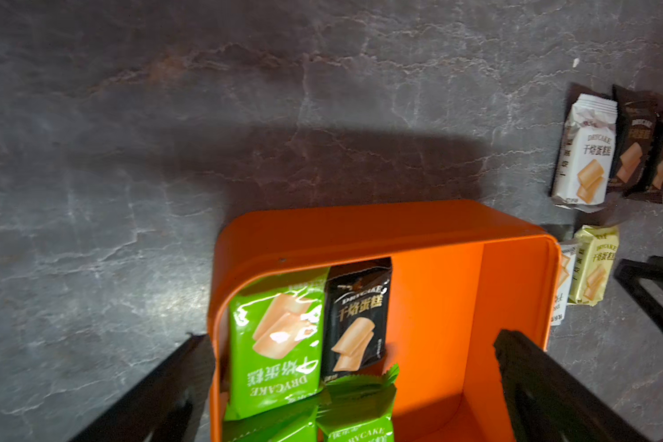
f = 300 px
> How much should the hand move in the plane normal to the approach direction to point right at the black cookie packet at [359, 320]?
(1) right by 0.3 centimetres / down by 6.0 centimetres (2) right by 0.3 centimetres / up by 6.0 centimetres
1
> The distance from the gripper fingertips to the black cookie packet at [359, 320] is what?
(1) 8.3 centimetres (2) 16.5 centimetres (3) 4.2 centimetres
1
